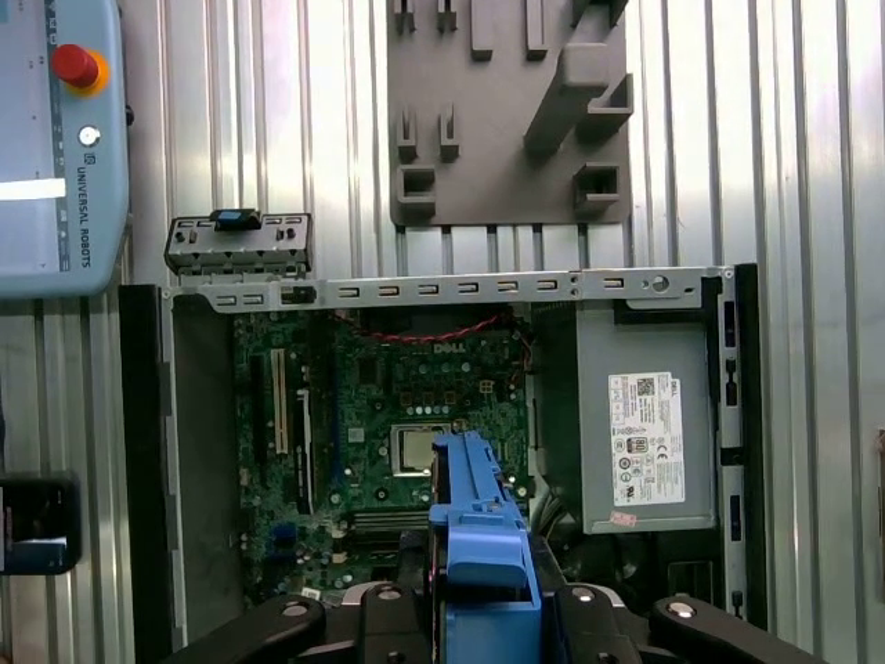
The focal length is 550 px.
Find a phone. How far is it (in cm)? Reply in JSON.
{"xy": [42, 538], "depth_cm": 45.8}
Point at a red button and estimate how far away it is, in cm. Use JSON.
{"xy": [75, 65], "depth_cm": 40.7}
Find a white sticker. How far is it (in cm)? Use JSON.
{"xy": [643, 400], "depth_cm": 32.0}
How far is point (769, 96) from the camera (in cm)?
48.3
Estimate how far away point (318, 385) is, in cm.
40.2
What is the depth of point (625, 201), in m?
0.474
